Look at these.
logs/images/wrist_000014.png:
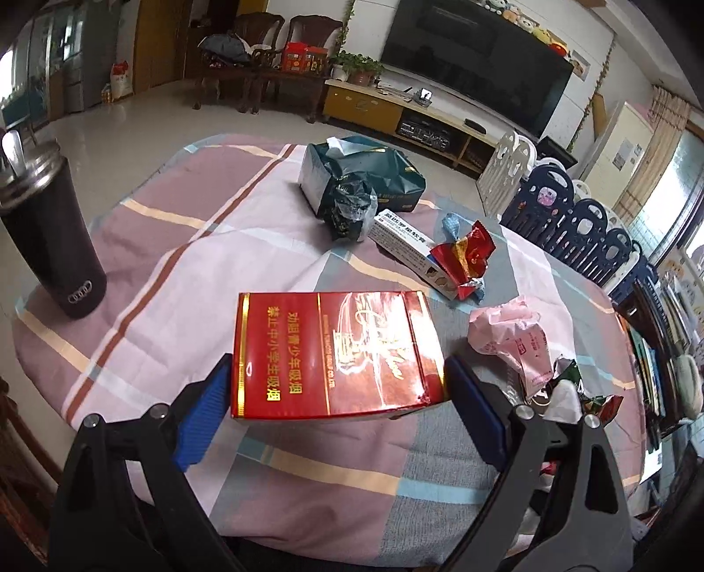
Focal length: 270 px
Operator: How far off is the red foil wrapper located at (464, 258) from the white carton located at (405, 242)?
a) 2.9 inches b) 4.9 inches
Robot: a) 2.9 inches
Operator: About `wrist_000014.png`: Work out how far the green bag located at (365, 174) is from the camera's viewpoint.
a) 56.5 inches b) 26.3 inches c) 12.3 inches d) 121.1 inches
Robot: c) 12.3 inches
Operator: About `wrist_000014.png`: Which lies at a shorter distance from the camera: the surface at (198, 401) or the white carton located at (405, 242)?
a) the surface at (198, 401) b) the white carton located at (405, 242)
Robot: a) the surface at (198, 401)
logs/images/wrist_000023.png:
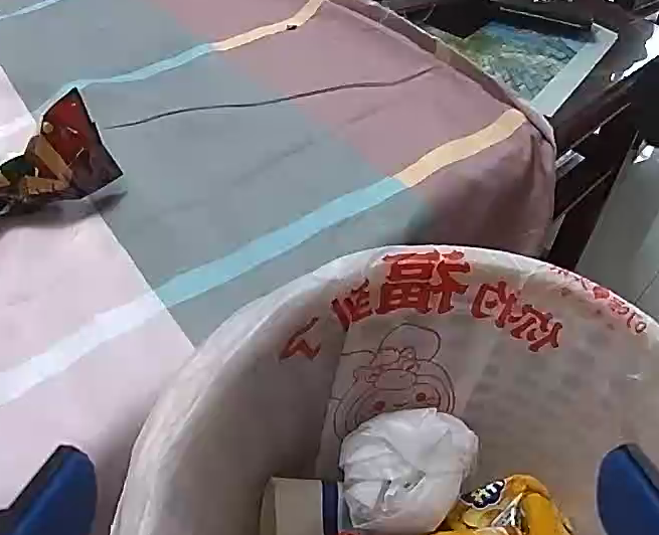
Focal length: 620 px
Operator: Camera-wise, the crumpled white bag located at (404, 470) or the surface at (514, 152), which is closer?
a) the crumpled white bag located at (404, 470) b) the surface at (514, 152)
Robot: a) the crumpled white bag located at (404, 470)
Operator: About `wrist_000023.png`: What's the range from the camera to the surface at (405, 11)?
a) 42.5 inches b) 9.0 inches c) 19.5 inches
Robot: c) 19.5 inches
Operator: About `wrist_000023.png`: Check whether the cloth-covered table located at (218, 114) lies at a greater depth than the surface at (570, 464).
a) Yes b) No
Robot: a) Yes
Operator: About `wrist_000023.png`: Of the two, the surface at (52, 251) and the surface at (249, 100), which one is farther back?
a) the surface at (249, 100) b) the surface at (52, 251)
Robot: a) the surface at (249, 100)
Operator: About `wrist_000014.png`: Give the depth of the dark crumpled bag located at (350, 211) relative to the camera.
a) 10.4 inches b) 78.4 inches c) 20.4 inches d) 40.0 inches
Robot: a) 10.4 inches
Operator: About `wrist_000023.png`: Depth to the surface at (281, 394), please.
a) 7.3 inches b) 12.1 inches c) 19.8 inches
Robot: b) 12.1 inches
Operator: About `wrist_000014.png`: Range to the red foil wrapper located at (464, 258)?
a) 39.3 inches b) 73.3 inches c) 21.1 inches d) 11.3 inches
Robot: d) 11.3 inches
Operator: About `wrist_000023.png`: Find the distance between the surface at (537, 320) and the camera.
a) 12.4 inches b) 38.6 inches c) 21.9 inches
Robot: a) 12.4 inches
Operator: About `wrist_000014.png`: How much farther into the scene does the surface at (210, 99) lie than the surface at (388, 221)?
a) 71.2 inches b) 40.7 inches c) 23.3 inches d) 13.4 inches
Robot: a) 71.2 inches
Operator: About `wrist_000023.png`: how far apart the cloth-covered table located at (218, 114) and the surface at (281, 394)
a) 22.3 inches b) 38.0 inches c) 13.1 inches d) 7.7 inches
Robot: d) 7.7 inches
